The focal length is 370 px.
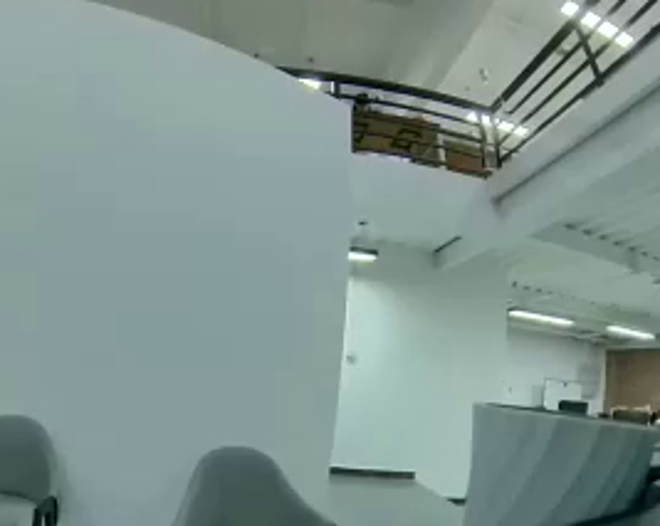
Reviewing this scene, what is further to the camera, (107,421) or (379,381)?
(379,381)

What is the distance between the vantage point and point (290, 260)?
1.214m

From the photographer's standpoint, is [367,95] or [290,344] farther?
[367,95]

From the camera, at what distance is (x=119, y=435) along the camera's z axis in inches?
36.59

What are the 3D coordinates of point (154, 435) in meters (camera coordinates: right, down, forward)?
(-0.513, 0.521, 0.961)

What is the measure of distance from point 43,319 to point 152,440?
549 mm

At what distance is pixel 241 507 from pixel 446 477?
4.236 metres

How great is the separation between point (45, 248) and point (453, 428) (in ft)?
15.523

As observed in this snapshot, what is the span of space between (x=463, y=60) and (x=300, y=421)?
17.613ft

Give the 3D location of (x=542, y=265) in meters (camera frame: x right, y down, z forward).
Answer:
(2.792, -0.055, 5.040)

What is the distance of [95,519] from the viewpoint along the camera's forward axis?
828 millimetres

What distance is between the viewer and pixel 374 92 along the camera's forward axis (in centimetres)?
378.5

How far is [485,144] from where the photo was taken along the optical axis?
3.762 metres

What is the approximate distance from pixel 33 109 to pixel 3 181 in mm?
323

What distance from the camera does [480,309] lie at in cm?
497.4

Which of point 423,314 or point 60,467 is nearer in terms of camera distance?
point 60,467

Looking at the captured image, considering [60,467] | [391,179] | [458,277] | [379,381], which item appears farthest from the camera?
[458,277]

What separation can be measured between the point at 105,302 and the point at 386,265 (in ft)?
13.086

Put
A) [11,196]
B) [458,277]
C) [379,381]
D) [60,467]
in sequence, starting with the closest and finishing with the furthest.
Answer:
1. [60,467]
2. [11,196]
3. [379,381]
4. [458,277]

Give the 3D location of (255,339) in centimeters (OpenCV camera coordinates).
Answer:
(-22.0, 23.2, 112.1)

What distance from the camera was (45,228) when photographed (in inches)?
41.03

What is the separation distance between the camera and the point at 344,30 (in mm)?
5265

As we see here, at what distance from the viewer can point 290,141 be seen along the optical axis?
4.357ft
